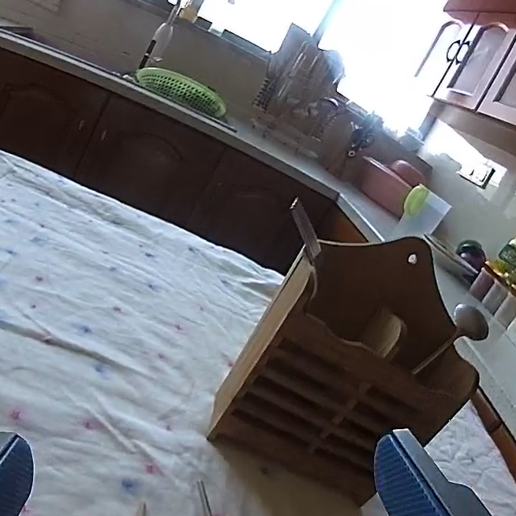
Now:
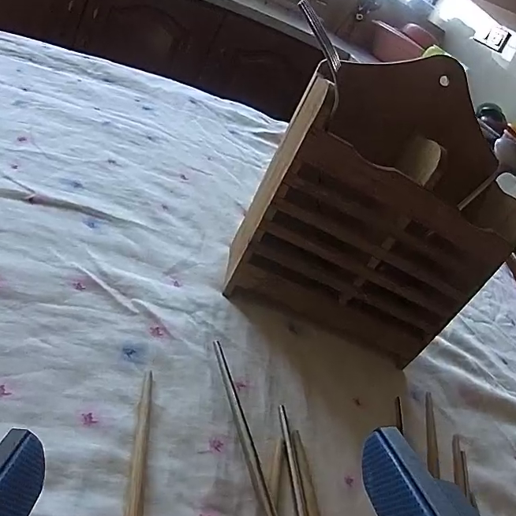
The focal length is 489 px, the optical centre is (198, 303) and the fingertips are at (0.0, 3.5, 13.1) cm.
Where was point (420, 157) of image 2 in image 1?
[384, 329]
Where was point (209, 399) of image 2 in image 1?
out of view
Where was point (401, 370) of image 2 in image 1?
[358, 507]
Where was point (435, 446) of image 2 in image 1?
out of view
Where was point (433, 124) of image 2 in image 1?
[399, 297]
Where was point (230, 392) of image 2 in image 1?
out of view
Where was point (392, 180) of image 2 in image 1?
[357, 353]
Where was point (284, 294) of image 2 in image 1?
[260, 442]
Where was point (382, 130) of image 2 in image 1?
[354, 305]
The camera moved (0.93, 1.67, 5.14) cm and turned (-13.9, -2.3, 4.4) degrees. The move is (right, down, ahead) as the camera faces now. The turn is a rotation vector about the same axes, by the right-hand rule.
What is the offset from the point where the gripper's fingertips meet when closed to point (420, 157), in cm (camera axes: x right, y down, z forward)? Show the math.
Same point in image 1: (384, 329)
Lens distortion: too large to triangulate
Estimated depth ~ 24.7 cm
Right of the camera ~ 12.5 cm
Down from the camera ~ -8.3 cm
From the fingertips = (right, down, depth) - fingertips = (12.5, -8.3, 24.7) - (0.0, 3.5, 13.1) = (12.5, -11.8, 11.6) cm
Between the fingers? no
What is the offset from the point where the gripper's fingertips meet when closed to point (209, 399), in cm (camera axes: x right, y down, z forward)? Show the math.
Same point in image 1: out of view, so can't triangulate
Estimated depth ~ 23.0 cm
Right of the camera = (x - centre x) * depth / focal length = (209 - 198) * 23.0 / 489 = 0.5 cm
Down from the camera = (y - centre y) * depth / focal length = (399 - 303) * 23.0 / 489 = 4.5 cm
From the fingertips = (right, down, depth) - fingertips = (0.5, 4.5, 23.0) - (0.0, 3.5, 13.1) = (0.5, 1.0, 9.9) cm
Between the fingers? no
